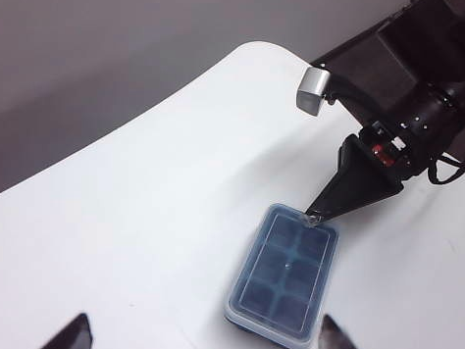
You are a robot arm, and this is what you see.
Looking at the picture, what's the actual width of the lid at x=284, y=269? About 0.065 m.
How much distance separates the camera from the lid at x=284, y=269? About 0.347 m.
